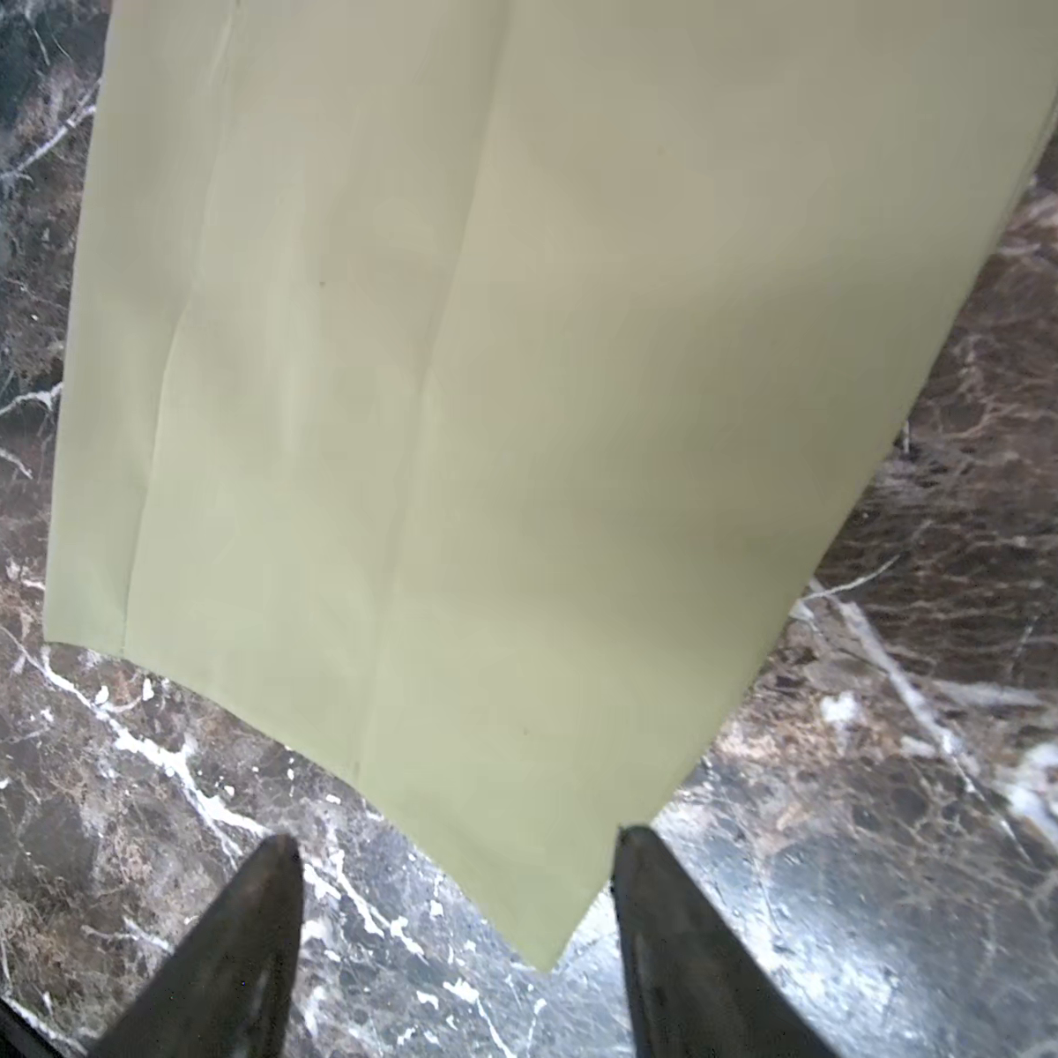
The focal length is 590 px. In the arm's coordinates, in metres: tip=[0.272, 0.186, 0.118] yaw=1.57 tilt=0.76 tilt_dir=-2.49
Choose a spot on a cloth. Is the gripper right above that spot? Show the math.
Cloth: pixel (522, 284)
Where the gripper would land: (625, 731)
Error right in the picture ≈ -0.026 m
Error up in the picture ≈ 0.140 m
Picture right, in the arm's axes = (cos(yaw), sin(yaw)) = (cos(1.57), sin(1.57)) = (0.001, 1.000)
Picture up, in the arm's axes = (-sin(yaw), cos(yaw)) = (-1.000, 0.001)
Move = error right × picture right + error up × picture up = -0.026 × (0.001, 1.000) + 0.140 × (-1.000, 0.001) = (-0.140, -0.026) m
Target = tip + move = (0.272, 0.186) + (-0.140, -0.026) = (0.132, 0.160) m
Distance to move = √((-0.140)² + (-0.026)²) = 0.142 m
Lined up (within 0.02 m)? 0.142 ≥ 0.02, so no
